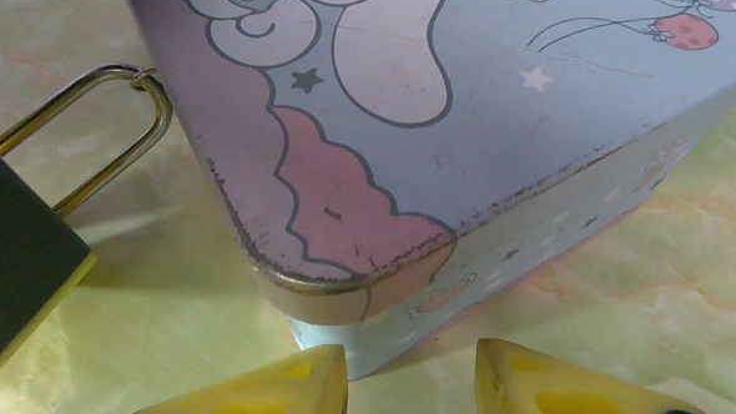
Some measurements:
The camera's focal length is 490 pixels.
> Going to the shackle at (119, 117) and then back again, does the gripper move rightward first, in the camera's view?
no
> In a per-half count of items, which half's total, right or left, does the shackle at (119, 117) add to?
left
